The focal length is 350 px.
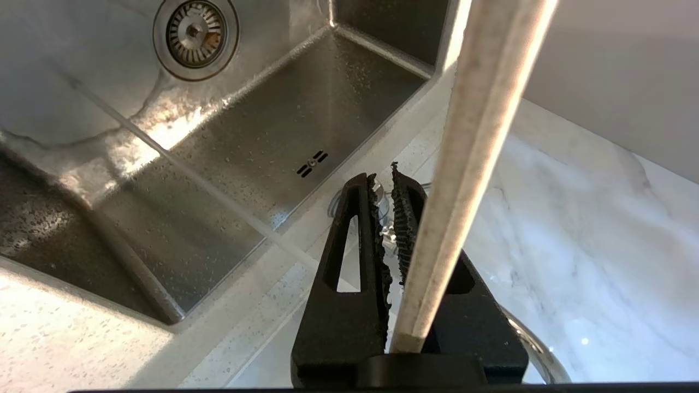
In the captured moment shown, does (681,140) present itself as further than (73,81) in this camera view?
Yes

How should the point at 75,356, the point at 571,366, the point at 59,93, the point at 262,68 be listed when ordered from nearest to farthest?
the point at 75,356 < the point at 59,93 < the point at 571,366 < the point at 262,68

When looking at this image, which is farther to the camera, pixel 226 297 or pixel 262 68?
pixel 262 68

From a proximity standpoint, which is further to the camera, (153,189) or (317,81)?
(317,81)

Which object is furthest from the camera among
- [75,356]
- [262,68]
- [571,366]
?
[262,68]

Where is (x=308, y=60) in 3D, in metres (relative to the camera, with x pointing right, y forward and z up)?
(-0.069, 0.574, 0.222)

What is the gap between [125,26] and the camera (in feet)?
1.207

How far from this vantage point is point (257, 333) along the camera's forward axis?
46.1 centimetres

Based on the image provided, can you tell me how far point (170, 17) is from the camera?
0.400 metres

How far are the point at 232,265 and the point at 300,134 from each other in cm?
20.5

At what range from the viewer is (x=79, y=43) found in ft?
1.127

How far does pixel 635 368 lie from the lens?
44.1cm

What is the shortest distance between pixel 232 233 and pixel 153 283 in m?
0.102

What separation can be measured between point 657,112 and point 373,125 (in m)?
0.470

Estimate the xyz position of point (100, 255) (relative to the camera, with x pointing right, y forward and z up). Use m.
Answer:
(-0.275, 0.383, -0.065)

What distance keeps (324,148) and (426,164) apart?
0.653 feet

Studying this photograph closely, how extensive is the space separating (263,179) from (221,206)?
2.48 inches

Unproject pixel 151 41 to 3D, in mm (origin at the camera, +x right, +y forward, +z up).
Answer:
(-227, 397, 176)

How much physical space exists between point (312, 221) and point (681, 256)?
0.554 metres

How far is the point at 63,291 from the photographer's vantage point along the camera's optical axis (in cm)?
22.5

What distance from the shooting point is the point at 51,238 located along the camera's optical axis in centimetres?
36.0

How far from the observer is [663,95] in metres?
0.546

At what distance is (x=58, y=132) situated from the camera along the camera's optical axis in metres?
0.371
